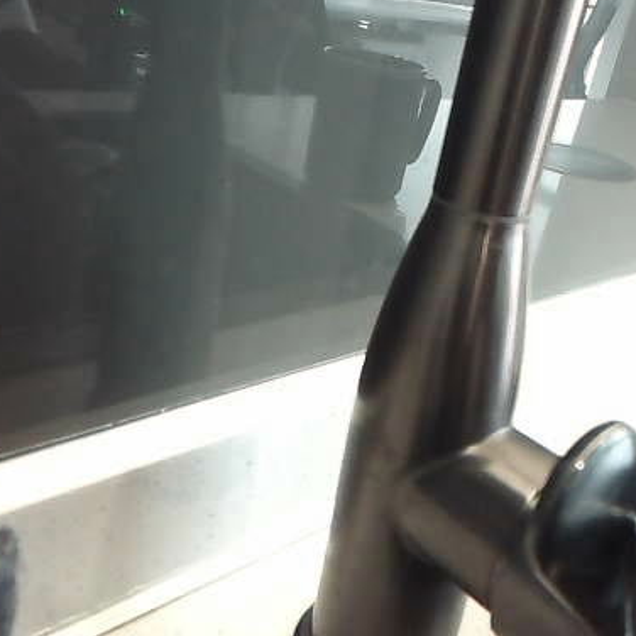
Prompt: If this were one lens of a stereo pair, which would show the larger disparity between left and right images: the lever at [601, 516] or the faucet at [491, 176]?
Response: The lever

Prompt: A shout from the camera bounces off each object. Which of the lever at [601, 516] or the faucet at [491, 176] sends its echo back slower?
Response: The faucet

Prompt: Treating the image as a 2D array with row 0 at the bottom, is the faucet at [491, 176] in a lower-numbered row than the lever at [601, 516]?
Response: No

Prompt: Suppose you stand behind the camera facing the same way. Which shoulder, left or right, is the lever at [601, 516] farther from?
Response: Left

